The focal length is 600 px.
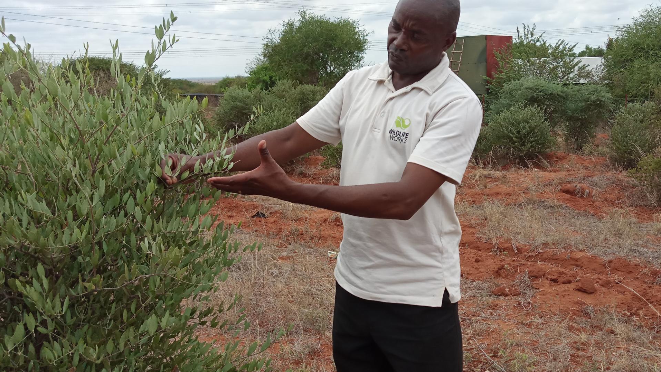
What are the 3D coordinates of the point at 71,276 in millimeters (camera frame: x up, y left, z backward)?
(-245, 701, -1669)

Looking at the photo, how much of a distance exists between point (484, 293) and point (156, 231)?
3648 millimetres

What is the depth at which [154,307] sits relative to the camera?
70.7 inches

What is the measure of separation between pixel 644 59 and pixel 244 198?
15.7 metres

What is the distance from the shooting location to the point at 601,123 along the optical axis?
43.1 feet

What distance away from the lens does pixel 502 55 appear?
1561 centimetres

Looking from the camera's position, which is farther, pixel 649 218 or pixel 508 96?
pixel 508 96

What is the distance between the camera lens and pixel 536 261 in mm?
5427

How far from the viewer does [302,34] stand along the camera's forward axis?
79.3 feet

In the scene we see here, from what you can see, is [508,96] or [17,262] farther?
[508,96]

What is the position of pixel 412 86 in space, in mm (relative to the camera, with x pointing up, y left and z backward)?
(323, -267, -1937)

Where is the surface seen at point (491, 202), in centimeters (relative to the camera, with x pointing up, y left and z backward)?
(-21, -209, -763)

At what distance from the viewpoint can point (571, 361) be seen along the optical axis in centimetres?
359

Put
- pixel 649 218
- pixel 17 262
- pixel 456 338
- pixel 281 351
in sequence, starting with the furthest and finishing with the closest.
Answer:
pixel 649 218 > pixel 281 351 > pixel 456 338 > pixel 17 262

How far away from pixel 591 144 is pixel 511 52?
13.9 feet

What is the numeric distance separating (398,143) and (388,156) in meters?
0.06

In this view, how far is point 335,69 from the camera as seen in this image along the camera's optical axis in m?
24.4

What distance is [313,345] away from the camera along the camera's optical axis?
381 cm

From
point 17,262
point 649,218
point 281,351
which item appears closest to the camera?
point 17,262

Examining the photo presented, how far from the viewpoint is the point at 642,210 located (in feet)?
24.3

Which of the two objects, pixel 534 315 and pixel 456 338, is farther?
pixel 534 315

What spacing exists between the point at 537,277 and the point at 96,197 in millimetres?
4262

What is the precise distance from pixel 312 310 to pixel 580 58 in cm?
1435
